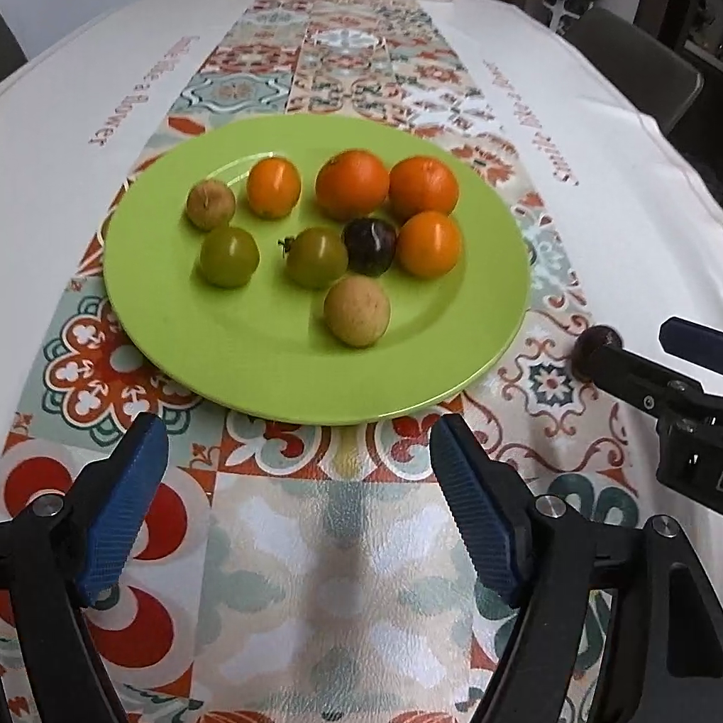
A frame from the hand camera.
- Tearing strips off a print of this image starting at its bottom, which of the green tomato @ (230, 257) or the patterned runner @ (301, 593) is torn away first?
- the patterned runner
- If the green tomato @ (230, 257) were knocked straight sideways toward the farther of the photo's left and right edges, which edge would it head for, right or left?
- right
